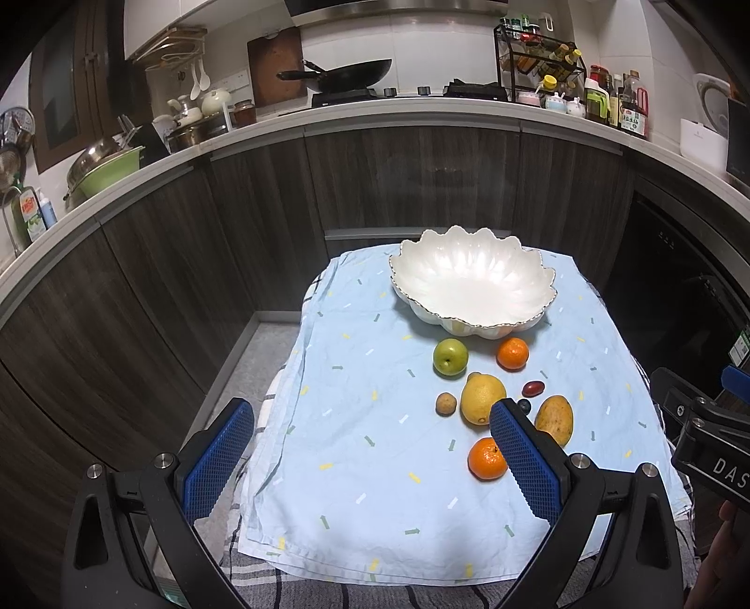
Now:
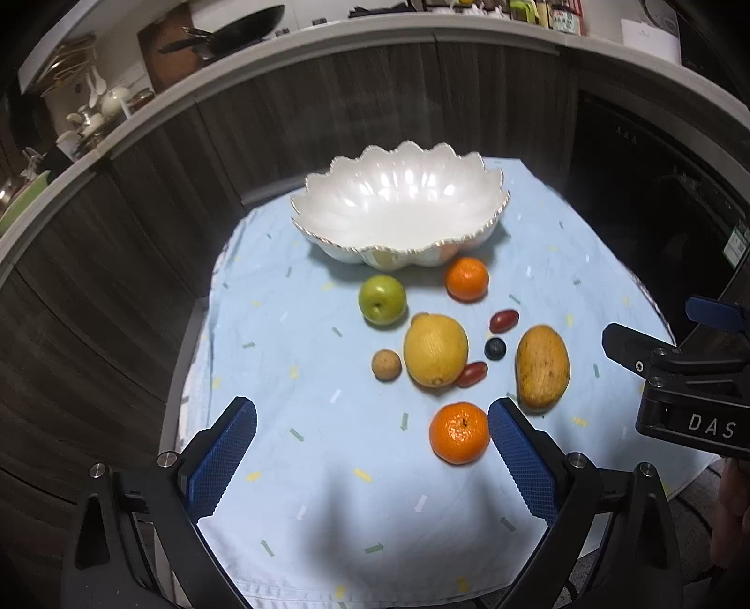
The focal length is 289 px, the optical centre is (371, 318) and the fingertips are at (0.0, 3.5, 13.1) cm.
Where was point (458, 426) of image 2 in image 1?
[491, 451]
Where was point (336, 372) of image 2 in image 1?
[407, 402]
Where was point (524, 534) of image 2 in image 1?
[521, 540]
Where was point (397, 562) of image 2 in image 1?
[425, 544]
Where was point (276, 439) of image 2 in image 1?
[351, 441]
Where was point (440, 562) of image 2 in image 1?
[457, 549]
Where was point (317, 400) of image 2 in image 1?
[389, 419]
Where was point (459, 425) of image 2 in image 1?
[492, 450]
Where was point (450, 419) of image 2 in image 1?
[486, 445]
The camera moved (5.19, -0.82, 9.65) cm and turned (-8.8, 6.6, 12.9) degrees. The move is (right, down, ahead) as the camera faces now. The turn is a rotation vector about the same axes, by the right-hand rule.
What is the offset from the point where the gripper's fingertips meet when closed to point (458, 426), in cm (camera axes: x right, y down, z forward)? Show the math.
Same point in image 1: (491, 451)
Lens distortion: too large to triangulate
Estimated depth ≈ 18.3 cm
Right of the camera ≈ 6.0 cm
Down from the camera ≈ 7.5 cm
From the fingertips = (right, down, depth) - fingertips = (6.0, 7.5, 18.3) - (0.0, 3.5, 13.1) = (6.0, 4.0, 5.2) cm
Between the fingers? no
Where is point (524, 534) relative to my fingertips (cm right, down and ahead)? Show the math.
Same point in image 1: (521, 540)
Lens distortion: large, but it mostly cancels out here
Corrected for the turn = (521, 540) rotated by (8.8, -6.6, -12.9) degrees = (505, 438)
Disparity in y = 438 - 534 = -96 px
Pixels from centre = 438 - 318 = 120 px
Depth = (focal length · move down - pixels from centre · move ahead) / disparity = (289 · (-0.82) - 120 · 9.65) / (-96) = (-236.98 - 1158) / (-96) = -1394.98 / (-96) = 14.5 cm
Right of the camera ≈ 11.3 cm
Down from the camera ≈ 15.9 cm
From the fingertips = (right, down, depth) - fingertips = (11.3, 15.9, 14.5) - (0.0, 3.5, 13.1) = (11.3, 12.4, 1.4) cm
Between the fingers? no
